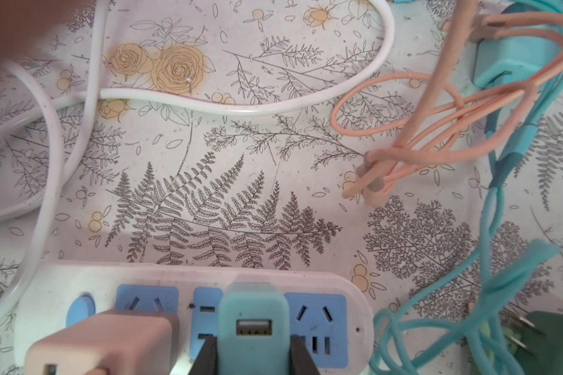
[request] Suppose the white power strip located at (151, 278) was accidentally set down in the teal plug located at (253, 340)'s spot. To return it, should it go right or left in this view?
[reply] left
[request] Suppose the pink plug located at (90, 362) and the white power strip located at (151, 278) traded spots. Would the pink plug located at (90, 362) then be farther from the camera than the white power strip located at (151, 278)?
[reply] yes
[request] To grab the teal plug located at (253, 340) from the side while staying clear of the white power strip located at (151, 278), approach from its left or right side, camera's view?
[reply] right
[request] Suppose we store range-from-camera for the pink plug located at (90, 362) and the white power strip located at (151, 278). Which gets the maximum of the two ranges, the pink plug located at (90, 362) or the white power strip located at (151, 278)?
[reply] the white power strip
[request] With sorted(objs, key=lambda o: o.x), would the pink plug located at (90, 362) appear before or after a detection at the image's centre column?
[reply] before
